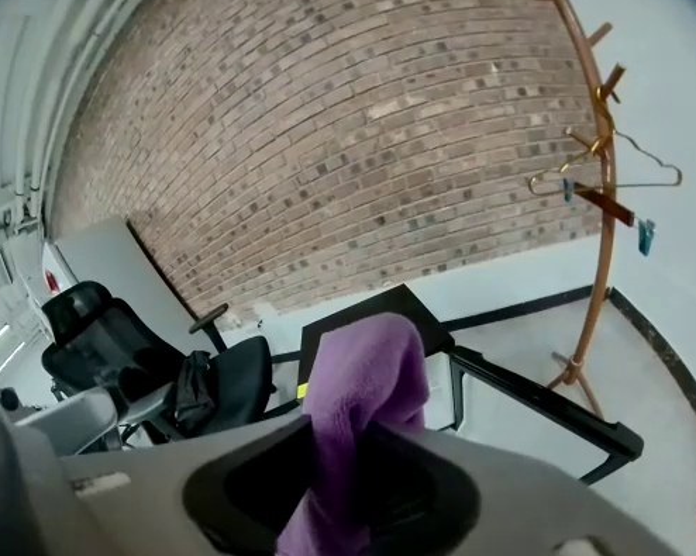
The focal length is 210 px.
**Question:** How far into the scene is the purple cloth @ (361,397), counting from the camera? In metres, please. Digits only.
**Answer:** 0.081

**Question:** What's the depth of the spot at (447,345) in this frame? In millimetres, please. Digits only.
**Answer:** 464

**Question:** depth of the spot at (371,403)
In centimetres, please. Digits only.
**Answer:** 8.2

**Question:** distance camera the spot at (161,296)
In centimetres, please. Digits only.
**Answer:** 116.0

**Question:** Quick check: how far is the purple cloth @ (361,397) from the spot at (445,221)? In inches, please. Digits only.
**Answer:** 37.6

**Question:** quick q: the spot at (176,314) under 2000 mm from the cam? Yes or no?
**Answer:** Yes.

